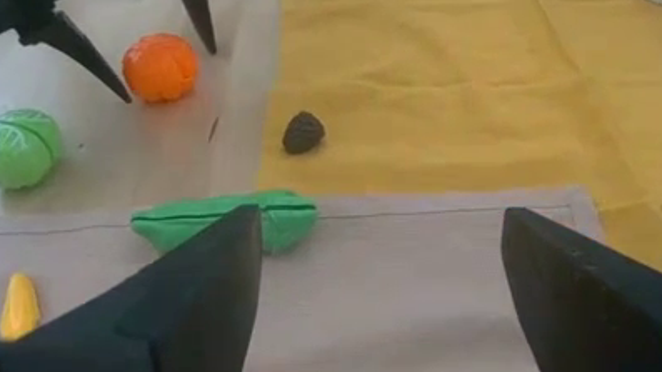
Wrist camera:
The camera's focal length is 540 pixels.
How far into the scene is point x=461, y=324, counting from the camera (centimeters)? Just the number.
26.3
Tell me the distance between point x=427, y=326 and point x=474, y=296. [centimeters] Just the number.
2.9
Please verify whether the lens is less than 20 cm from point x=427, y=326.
no
